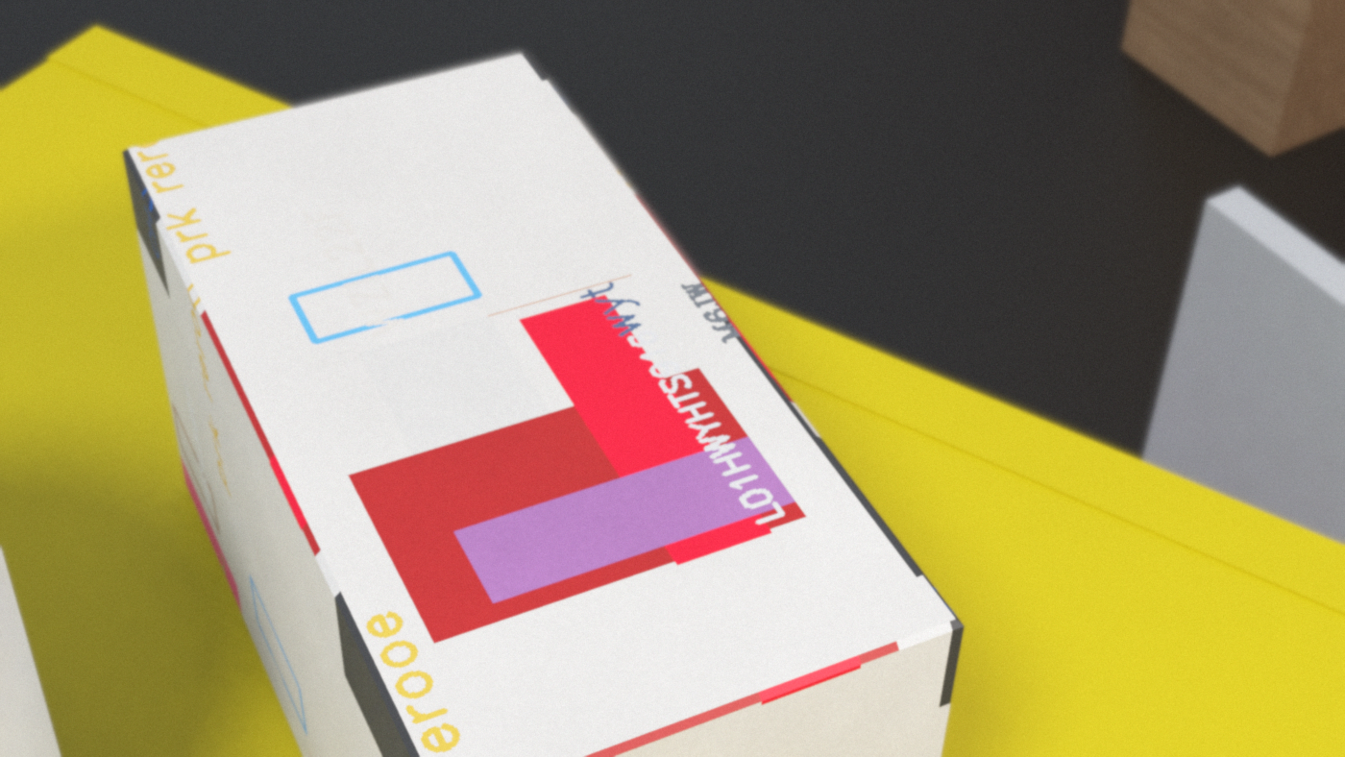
[request] Estimate how far from the lens point [309, 407] is.
[reply] 25.7 cm.
[request] Estimate depth: point [790, 489].
[reply] 24.8 cm.
[request] How far is it from point [309, 407] over to point [256, 431]?
[reply] 0.7 cm.
[request] What's the z-distance of point [461, 579] from the camera?
[reply] 23.6 cm.
[request] how far away is point [1078, 73] from the camera in this shot
[reply] 273.2 cm.
[request] Compute the depth of point [256, 431] in camera coordinates.
[reply] 25.4 cm.
